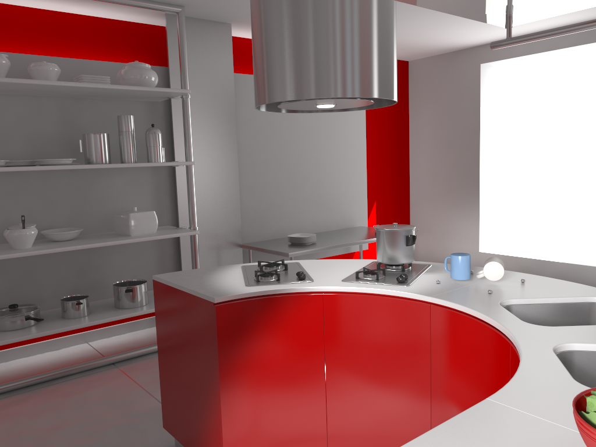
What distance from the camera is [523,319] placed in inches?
74.2

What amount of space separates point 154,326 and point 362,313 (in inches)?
115

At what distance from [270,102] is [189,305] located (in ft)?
3.06

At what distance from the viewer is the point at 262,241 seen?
4795 mm

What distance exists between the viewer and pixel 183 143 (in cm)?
423

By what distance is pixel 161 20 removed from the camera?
4249mm

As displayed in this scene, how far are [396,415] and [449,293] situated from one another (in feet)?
1.86

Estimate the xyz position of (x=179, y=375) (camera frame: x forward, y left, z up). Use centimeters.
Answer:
(238, 55, -70)

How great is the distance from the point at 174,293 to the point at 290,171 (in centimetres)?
286

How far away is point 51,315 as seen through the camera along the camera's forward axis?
356 cm

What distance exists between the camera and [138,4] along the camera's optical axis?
365cm

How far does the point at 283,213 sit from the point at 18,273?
233 cm

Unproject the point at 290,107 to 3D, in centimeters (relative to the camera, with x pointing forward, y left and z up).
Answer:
(239, 3, 54)

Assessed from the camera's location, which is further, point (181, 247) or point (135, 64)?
point (181, 247)

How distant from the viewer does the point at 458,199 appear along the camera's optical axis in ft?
20.0

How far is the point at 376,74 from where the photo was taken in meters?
2.09

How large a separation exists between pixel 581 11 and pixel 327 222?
9.69 feet

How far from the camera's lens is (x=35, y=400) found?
126 inches

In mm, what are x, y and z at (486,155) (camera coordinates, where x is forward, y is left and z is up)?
(5889, -2148, 774)

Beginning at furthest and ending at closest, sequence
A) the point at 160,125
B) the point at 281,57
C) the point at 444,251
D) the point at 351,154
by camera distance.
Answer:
the point at 444,251
the point at 351,154
the point at 160,125
the point at 281,57

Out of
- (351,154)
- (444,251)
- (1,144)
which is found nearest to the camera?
(1,144)

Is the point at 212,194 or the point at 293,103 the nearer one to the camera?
the point at 293,103
